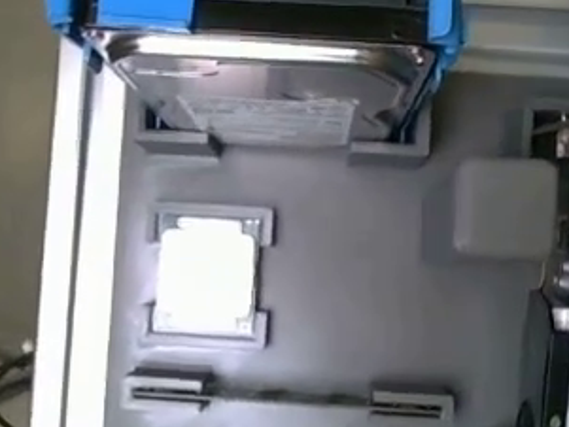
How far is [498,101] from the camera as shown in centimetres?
35.2

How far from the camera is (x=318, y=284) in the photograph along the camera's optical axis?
347mm

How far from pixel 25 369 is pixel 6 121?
1.918 feet

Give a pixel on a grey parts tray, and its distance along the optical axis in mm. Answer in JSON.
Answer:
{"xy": [469, 342], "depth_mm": 343}

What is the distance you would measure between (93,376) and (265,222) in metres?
0.11

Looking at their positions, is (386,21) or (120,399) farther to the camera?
(120,399)

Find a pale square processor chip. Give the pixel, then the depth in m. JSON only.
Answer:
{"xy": [205, 280], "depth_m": 0.337}

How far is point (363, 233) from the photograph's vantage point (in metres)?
0.35

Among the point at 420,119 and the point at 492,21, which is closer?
the point at 420,119

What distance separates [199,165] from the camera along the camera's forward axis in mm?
355

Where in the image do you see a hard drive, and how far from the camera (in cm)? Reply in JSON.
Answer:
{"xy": [252, 78], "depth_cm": 23.3}

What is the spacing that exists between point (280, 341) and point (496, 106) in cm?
15.0

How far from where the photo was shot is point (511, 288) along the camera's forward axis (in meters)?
0.34

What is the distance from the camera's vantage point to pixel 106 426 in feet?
1.15

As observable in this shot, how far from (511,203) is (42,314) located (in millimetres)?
239

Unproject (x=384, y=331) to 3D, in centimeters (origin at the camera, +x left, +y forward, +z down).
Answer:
(-4.7, 34.4, 5.5)

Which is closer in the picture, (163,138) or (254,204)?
(163,138)

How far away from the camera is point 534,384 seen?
11.32 inches

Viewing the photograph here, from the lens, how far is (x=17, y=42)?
123.5cm

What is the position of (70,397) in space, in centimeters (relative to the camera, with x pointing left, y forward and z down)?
(10.3, 35.8, 8.9)
